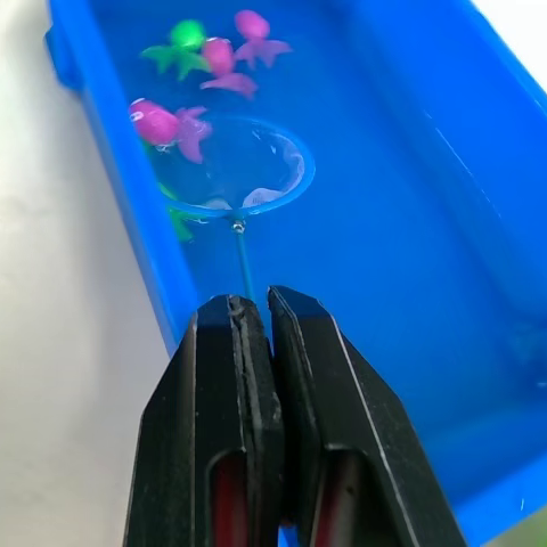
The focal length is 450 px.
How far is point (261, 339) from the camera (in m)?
0.07
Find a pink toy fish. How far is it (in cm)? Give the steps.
Position in the image: (251, 23)
Endpoints: (235, 23), (272, 63)
Size in the image = √((272 − 235)² + (63 − 23)²) = 54 px
Real size ≈ 2.8 cm
Depth = focal length × real size / size in the image = 450 × 2.8 / 54 = 23.3 cm
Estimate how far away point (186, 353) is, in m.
0.07
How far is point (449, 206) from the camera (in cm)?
22.9
